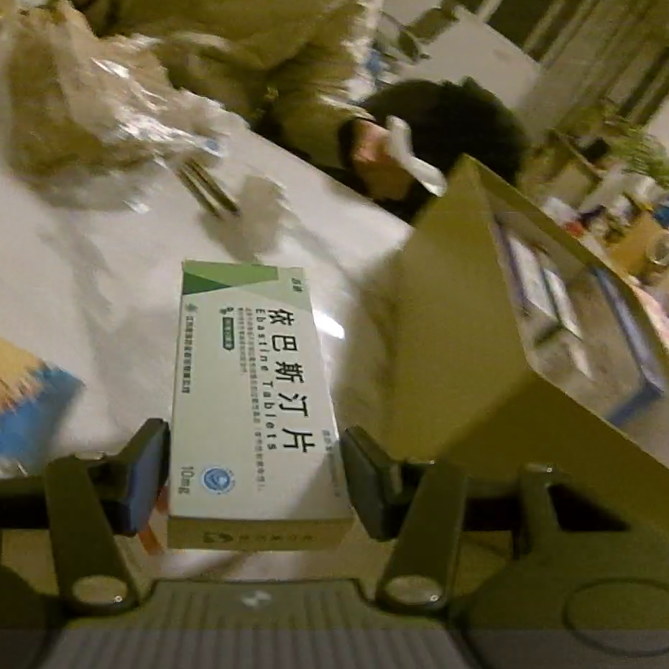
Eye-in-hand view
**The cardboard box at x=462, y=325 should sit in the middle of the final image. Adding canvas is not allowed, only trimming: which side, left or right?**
Left

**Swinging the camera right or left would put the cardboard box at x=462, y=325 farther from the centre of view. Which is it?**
Left

